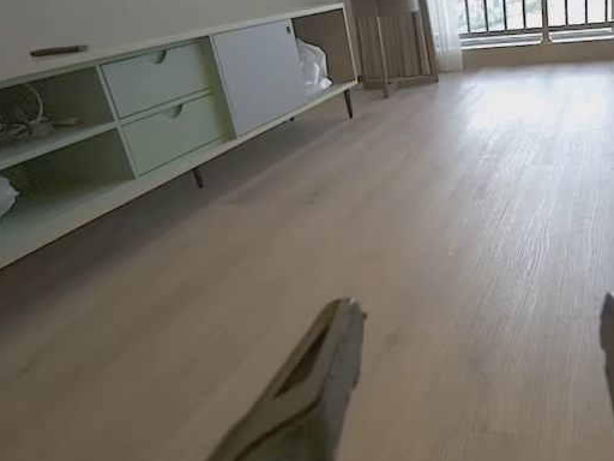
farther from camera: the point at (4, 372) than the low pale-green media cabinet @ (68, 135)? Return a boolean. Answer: false
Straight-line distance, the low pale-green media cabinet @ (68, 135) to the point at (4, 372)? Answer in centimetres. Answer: approx. 55 cm
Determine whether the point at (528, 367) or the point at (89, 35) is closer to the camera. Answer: the point at (528, 367)
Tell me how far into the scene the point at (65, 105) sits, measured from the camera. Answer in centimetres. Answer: approx. 167 cm
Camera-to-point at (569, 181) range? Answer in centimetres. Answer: approx. 157 cm
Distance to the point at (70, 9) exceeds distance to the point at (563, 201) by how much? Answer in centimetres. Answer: approx. 51 cm
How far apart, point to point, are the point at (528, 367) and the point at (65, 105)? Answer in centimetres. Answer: approx. 131 cm
